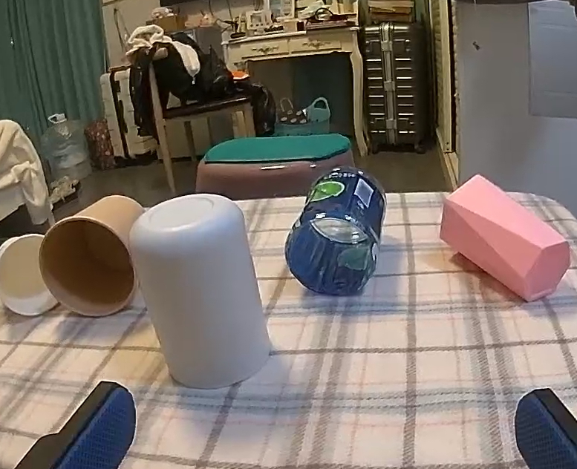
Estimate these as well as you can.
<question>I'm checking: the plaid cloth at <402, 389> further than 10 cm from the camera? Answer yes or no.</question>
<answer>yes</answer>
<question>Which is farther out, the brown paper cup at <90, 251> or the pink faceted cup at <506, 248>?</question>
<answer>brown paper cup</answer>
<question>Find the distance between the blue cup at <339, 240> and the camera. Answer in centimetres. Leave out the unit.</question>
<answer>31.7</answer>
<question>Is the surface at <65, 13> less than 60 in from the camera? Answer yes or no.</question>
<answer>no</answer>
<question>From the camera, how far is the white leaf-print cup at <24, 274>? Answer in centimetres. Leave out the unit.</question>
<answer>35.5</answer>
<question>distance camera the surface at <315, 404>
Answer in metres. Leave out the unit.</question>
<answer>0.242</answer>
